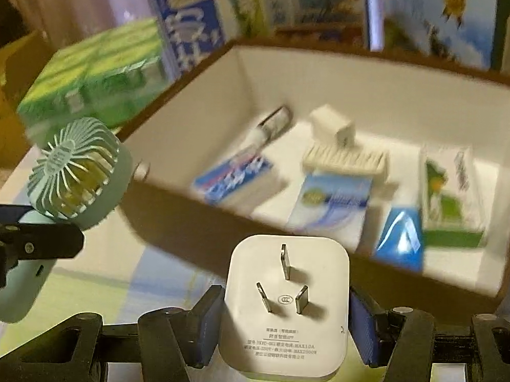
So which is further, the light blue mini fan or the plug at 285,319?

The light blue mini fan.

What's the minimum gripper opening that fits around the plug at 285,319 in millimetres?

42 millimetres.

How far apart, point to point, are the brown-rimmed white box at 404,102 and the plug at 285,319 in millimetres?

337 millimetres.

